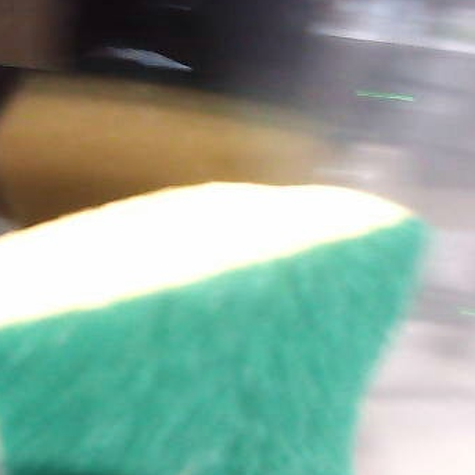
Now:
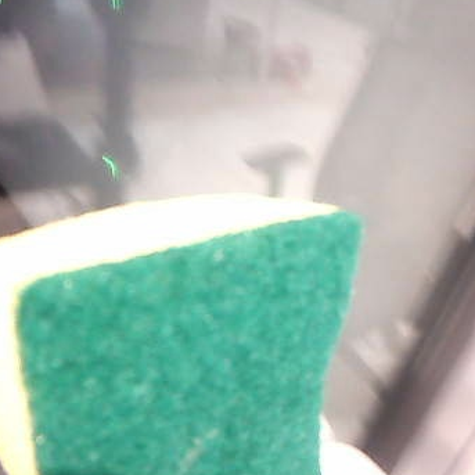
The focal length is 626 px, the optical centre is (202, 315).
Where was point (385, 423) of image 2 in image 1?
out of view
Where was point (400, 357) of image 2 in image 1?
out of view
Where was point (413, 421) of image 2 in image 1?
out of view
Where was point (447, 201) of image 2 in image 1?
out of view
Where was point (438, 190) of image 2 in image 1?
out of view
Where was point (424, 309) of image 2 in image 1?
out of view
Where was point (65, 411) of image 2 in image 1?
moved
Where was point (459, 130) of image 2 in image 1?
out of view
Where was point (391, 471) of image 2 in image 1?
out of view
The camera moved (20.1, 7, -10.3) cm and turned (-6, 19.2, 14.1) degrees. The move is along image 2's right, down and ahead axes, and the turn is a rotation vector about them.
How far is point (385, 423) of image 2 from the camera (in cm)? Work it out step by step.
Match in image 1: out of view, so can't triangulate
Estimated depth ≈ 94.9 cm
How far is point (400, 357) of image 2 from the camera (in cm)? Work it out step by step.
Match in image 1: out of view, so can't triangulate
Estimated depth ≈ 89.1 cm
